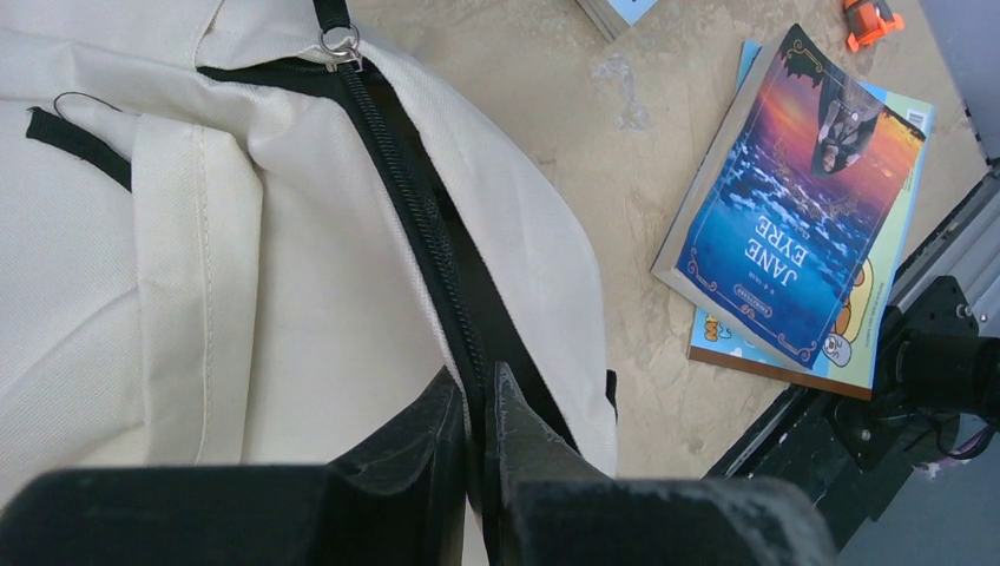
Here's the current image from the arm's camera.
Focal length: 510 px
What is the length of the blue book at (814, 152) at its widest or tallest, whichever is longer?
1. 0.06 m
2. 0.21 m
3. 0.10 m
4. 0.14 m
-> 2
So how far away from us is the blue book at (814, 152) in this picture?
1. 0.37 m
2. 0.63 m
-> 1
Length of the straight line joining the bag at (293, 238) and the blue book at (814, 152)?
1. 0.24 m
2. 0.56 m
3. 0.36 m
4. 0.85 m
-> 3
